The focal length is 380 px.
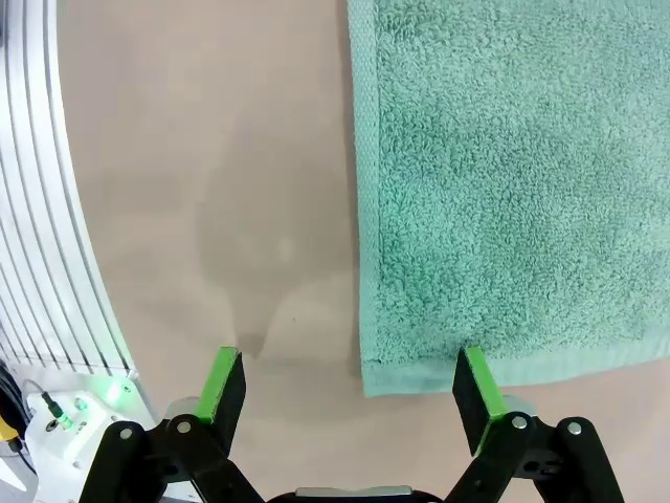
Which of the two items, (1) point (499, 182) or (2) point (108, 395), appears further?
(2) point (108, 395)

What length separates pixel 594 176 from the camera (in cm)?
11.4

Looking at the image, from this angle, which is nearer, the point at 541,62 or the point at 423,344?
the point at 541,62

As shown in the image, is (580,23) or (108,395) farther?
(108,395)

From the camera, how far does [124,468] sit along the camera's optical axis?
0.071 m

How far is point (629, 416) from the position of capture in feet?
0.543

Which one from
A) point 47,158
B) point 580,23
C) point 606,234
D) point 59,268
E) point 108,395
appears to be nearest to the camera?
point 580,23

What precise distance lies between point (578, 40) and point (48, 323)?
49.2 centimetres

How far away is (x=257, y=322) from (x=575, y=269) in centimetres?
12.8

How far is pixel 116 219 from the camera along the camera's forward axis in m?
0.129

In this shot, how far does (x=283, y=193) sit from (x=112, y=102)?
7.2 centimetres

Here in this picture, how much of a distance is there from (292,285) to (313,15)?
0.093 metres

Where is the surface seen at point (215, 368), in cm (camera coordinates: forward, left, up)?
(11.6, 4.0, -3.6)

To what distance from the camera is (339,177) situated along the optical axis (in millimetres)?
120

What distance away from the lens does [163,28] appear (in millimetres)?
101

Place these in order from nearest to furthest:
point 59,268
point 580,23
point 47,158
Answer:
1. point 580,23
2. point 47,158
3. point 59,268

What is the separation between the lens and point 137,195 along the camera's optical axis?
0.125 metres

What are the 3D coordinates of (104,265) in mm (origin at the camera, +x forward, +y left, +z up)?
(138, 98, -3)

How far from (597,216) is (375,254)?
8.8cm

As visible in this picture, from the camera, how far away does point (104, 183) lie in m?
0.124

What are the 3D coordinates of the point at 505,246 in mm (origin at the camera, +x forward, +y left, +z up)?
(127, -60, 4)

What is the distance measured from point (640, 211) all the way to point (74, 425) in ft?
1.662

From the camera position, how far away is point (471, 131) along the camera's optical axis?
111 millimetres
